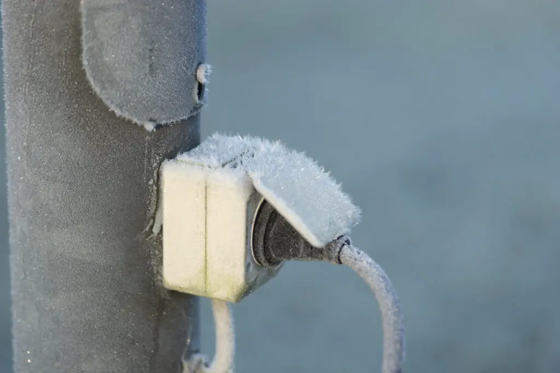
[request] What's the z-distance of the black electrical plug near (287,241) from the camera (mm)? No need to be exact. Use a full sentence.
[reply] The distance from the camera to the black electrical plug near (287,241) is 597 mm.
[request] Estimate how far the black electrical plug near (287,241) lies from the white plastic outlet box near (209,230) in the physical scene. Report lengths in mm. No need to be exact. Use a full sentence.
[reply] The segment joining the white plastic outlet box near (209,230) and the black electrical plug near (287,241) has a length of 44 mm.
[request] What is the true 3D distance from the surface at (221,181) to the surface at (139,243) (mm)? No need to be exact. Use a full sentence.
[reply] The distance from the surface at (221,181) to the surface at (139,243) is 62 mm.
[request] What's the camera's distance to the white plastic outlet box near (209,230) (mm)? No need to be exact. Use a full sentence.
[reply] The white plastic outlet box near (209,230) has a depth from the camera of 585 mm.
